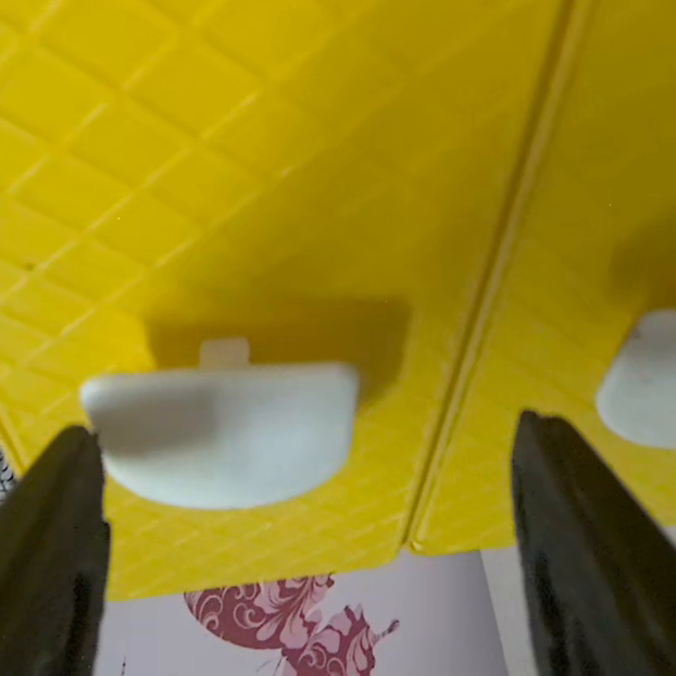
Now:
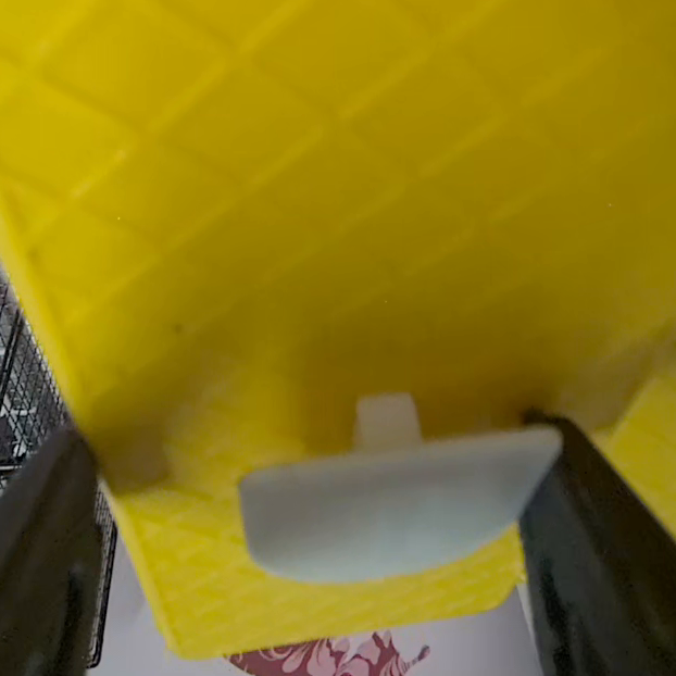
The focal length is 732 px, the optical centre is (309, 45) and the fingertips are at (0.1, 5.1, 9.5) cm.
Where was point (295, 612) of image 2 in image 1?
[200, 554]
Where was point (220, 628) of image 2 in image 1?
[133, 567]
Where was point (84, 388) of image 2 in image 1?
out of view
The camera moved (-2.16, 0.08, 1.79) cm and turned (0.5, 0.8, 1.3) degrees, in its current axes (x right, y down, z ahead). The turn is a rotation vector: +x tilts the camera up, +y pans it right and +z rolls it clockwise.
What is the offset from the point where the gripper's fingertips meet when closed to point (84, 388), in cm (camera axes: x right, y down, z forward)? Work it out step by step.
Same point in image 1: out of view, so can't triangulate
Depth ≈ 8.1 cm
Right of the camera ≈ -2.5 cm
Down from the camera ≈ 3.5 cm
Offset = (right, down, depth) − fingertips = (-2.5, 3.5, 8.1) − (0.1, 5.1, 9.5) = (-2.6, -1.6, -1.4) cm
If I closed now, would that point be between the fingertips? no
